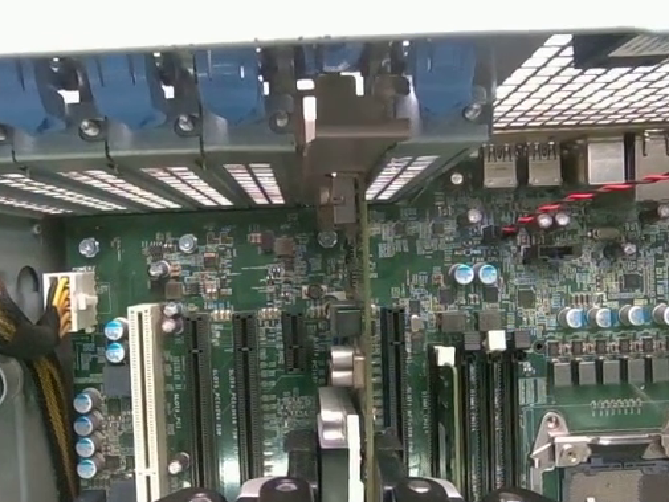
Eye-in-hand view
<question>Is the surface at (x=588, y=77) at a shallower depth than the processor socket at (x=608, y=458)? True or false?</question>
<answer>true</answer>
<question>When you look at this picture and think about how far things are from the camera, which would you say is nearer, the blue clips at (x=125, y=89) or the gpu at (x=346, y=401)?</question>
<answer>the blue clips</answer>
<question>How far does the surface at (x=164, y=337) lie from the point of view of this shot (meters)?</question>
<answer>around 0.215 meters</answer>
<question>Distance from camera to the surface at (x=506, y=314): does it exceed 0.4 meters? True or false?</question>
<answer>false</answer>
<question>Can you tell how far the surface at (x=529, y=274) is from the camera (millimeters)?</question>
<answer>around 224 millimeters</answer>
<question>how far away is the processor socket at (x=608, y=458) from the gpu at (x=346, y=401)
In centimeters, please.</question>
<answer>around 14.2 centimeters</answer>
